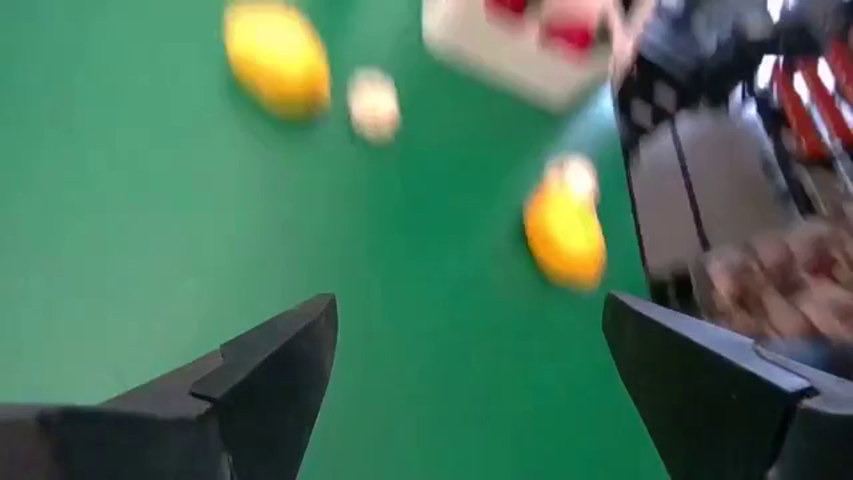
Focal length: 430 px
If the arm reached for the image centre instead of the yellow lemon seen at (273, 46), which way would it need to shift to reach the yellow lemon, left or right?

left

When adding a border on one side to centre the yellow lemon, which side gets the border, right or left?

left

